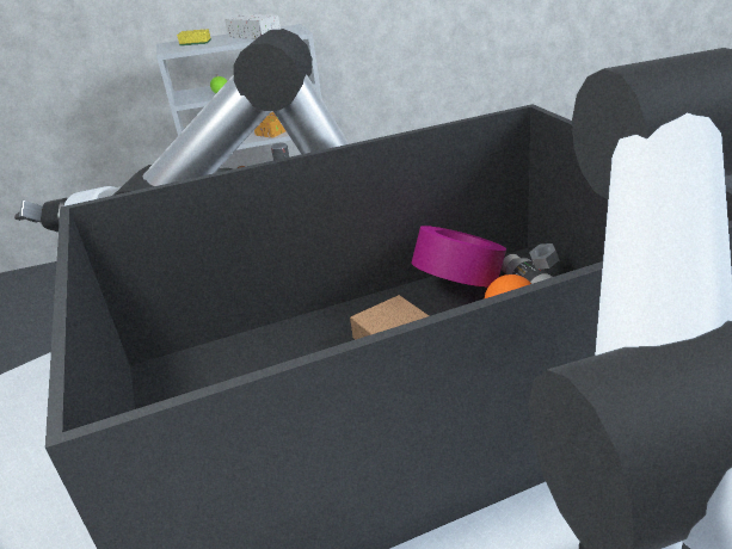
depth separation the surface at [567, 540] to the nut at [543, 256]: 28 centimetres.
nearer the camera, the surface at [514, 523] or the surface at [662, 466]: The surface at [662, 466].
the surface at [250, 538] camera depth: 50 centimetres.
